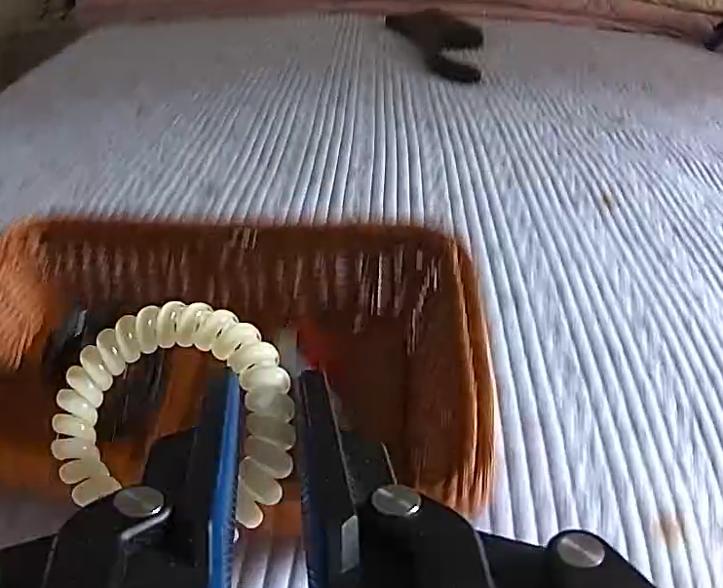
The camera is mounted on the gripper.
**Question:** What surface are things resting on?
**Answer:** A pale, ridged bed cover

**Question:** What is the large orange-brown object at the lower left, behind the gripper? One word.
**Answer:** Basket

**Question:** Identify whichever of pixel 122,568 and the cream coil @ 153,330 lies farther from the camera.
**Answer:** the cream coil @ 153,330

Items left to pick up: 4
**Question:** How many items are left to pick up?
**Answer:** There are 4 items left to pick up.

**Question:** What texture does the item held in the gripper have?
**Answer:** It is made of smooth, shiny spiral loops.

